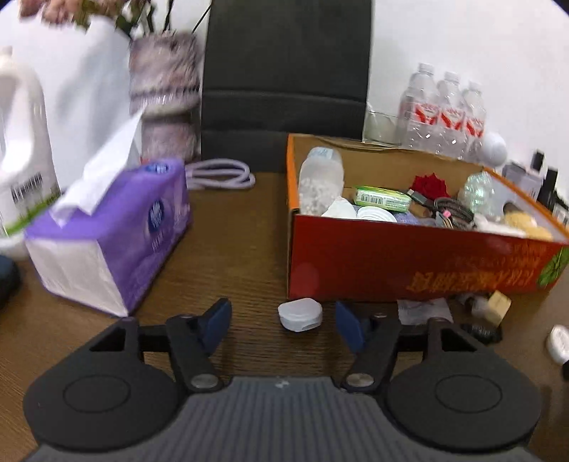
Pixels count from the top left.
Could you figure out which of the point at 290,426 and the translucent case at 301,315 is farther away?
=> translucent case at 301,315
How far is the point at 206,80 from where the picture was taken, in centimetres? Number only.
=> 33.6
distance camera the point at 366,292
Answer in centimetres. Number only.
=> 18.0
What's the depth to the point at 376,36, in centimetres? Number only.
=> 37.6
